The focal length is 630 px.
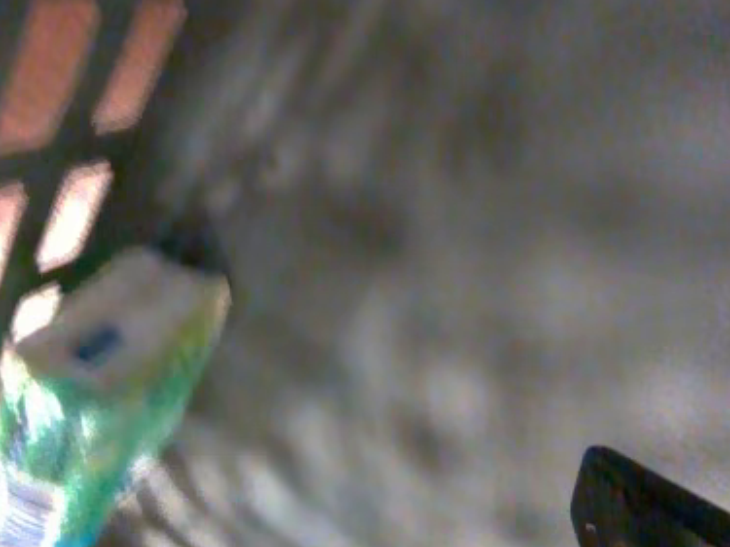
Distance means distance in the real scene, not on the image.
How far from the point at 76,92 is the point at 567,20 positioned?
8.3 centimetres

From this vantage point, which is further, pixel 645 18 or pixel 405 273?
pixel 405 273

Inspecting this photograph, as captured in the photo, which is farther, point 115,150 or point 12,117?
point 115,150

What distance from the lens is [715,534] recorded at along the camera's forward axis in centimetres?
7.4

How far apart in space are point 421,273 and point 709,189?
53mm

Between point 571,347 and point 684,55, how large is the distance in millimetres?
58

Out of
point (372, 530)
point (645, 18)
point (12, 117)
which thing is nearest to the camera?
point (12, 117)

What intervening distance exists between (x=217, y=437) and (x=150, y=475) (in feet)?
0.105

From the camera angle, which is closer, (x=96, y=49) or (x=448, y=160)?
(x=96, y=49)

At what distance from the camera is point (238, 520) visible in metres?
0.184

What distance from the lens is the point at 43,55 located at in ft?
0.274

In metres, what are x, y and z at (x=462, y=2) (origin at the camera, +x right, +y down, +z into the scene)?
(0.017, -0.048, 0.114)

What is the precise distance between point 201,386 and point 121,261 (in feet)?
0.154

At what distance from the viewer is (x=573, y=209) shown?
0.125m

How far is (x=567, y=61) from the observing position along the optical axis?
11.5 cm

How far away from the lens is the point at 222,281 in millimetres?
148

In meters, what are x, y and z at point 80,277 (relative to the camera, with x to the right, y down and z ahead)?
(-0.067, 0.001, 0.141)

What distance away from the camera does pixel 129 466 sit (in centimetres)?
13.0

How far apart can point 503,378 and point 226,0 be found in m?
0.097

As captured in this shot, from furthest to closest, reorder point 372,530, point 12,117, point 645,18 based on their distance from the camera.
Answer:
point 372,530, point 645,18, point 12,117

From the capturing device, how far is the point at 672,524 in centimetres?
8.0

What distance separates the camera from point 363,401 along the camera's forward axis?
15.6 cm

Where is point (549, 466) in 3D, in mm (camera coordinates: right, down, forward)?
(41, 43, 150)
